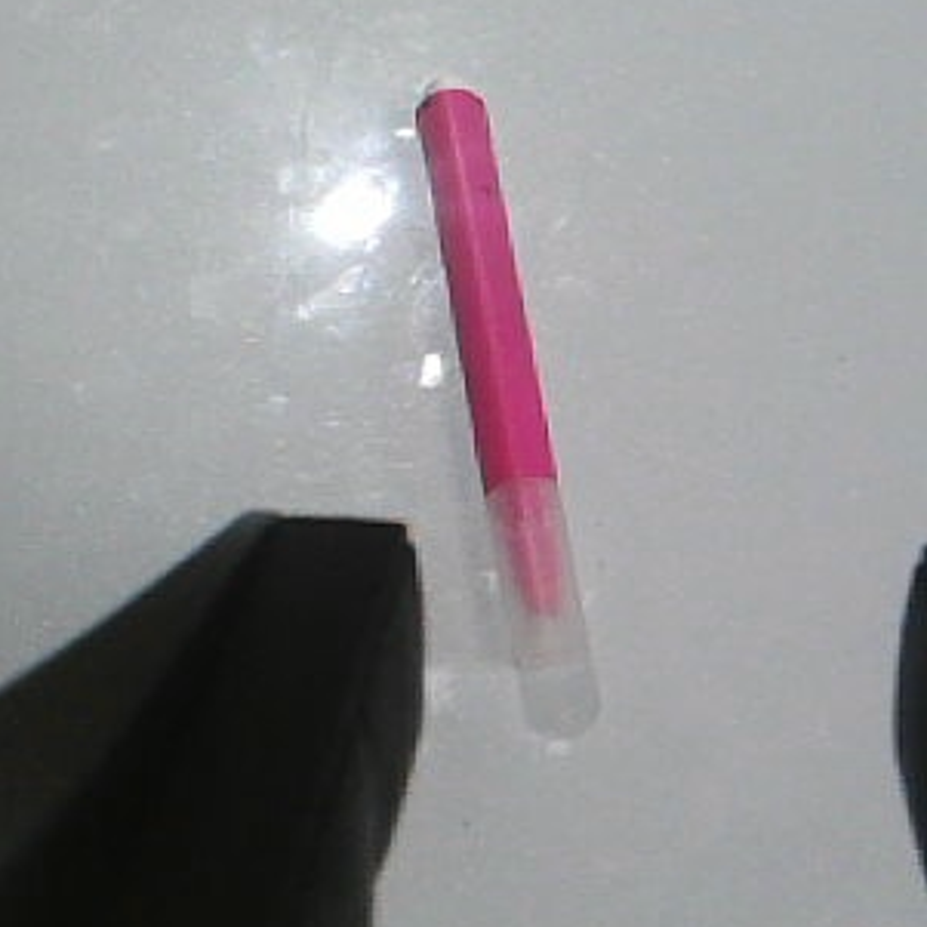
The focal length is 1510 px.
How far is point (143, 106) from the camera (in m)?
0.34
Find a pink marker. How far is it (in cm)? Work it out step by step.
Pixel: (488, 309)
Edge pixels: (448, 85), (566, 733)
Apparent span = √((566 − 448)² + (733 − 85)²) = 659 px
True span ≈ 14.0 cm
Distance from the camera = focal length × true span / apparent span = 1510 × 14.0 / 659 = 32.1 cm
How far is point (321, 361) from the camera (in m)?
0.32
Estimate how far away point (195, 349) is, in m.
0.32
